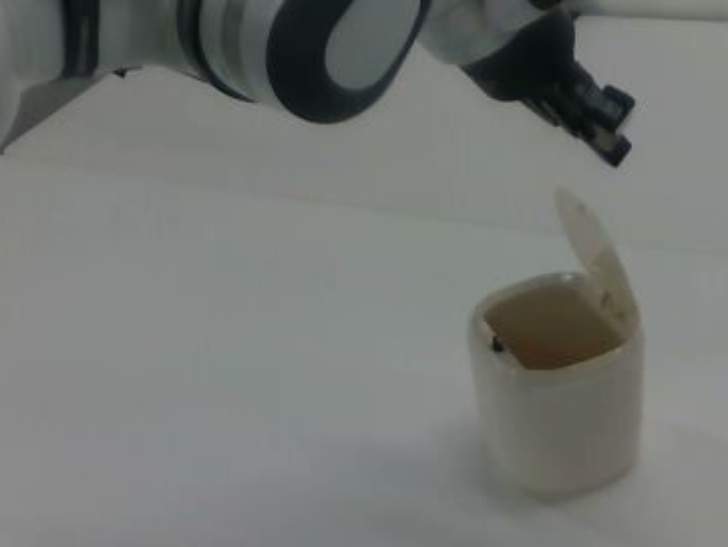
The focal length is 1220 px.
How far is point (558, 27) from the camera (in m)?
0.773
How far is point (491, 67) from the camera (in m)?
0.768
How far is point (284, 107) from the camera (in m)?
0.679
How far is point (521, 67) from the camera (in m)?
0.769
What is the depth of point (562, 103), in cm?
81.6
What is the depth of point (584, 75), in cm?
79.3
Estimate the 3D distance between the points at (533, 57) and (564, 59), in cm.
2.5
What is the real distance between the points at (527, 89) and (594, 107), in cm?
4.9
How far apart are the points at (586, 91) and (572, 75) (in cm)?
1.6
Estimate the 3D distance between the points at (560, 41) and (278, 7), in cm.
21.0
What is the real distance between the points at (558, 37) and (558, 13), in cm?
1.6
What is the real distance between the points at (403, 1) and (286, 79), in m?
0.077
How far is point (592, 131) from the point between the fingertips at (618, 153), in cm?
5.1
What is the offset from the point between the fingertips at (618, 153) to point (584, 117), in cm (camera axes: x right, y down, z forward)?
-3.5, -1.9, -5.7
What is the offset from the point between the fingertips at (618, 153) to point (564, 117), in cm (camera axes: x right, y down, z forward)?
-5.1, -1.8, -6.9
